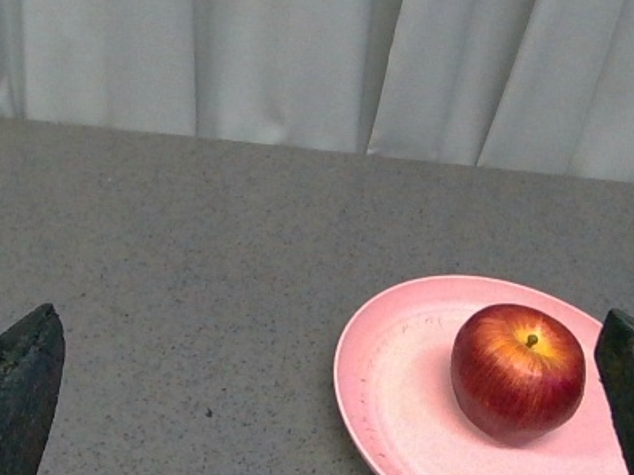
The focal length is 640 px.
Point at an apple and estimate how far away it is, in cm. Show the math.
Location: (517, 361)
Edges: (518, 305), (518, 443)
Size in pixels = 443 - 305 = 138 px
Real size ≈ 8.5 cm
Depth = focal length * real size / size in pixels = 640 * 8.5 / 138 = 39.4 cm
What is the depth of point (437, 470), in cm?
39.4
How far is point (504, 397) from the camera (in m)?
0.380
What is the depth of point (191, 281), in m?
0.541
